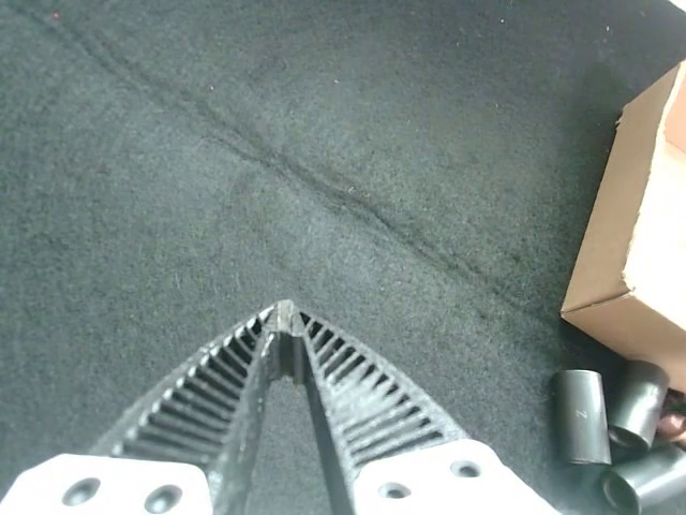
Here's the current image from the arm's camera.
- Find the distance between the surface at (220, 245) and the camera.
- 173 mm
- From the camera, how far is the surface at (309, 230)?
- 187 mm
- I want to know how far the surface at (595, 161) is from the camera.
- 255 mm
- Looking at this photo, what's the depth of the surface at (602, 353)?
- 207 mm
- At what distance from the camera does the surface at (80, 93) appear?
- 180 mm
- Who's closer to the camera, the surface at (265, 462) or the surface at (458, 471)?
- the surface at (458, 471)
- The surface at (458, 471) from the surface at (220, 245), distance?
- 118 mm
